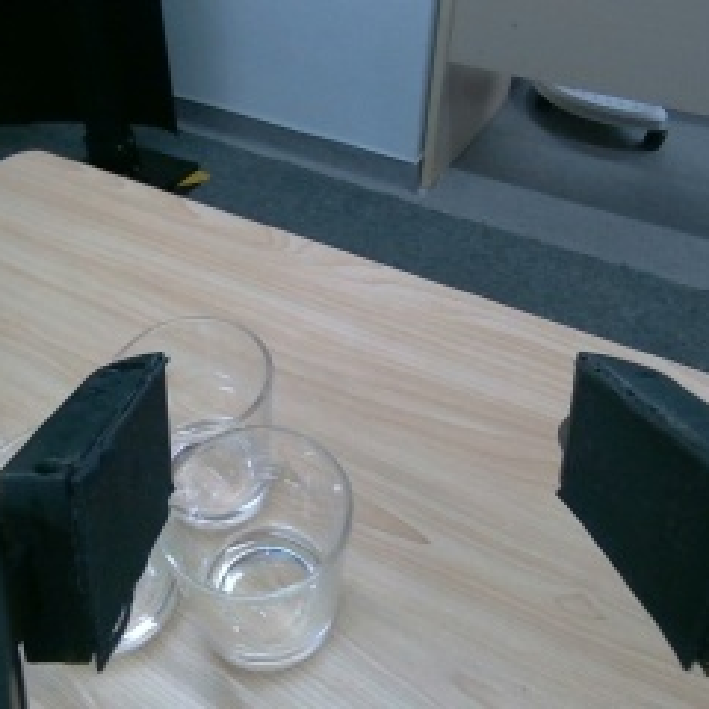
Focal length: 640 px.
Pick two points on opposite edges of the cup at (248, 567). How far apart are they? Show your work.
Physical size: about 10.0 cm
Edges: (232, 663), (271, 430)
Apparent size = sqrt((271 - 232)^2 + (663 - 430)^2) = 236 px
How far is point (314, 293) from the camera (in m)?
0.447
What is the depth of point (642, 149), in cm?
172.9
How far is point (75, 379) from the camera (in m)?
0.395
